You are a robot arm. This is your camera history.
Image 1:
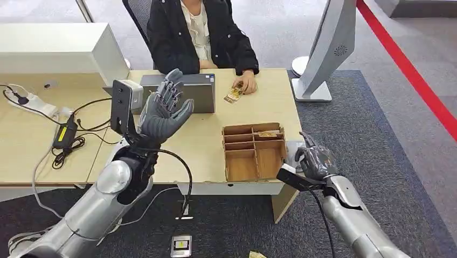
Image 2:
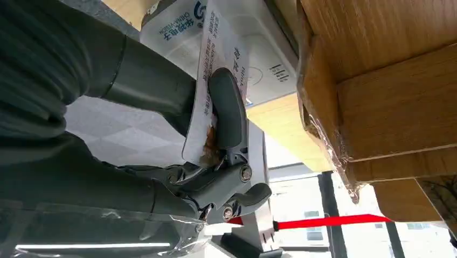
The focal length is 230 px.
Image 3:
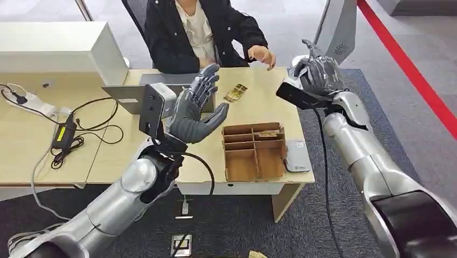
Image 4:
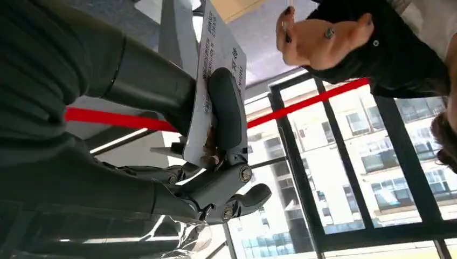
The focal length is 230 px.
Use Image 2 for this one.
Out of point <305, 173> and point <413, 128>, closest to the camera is point <413, 128>.
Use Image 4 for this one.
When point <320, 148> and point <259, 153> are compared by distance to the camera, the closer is point <320, 148>.
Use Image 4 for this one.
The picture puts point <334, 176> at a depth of 3.20 meters.
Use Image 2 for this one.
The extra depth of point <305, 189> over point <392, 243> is 1.13 meters.
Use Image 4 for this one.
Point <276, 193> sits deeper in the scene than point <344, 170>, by 0.53 meters.
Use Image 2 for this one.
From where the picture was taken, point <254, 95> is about 0.22 meters away.
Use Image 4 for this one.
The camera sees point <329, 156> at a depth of 3.26 meters.
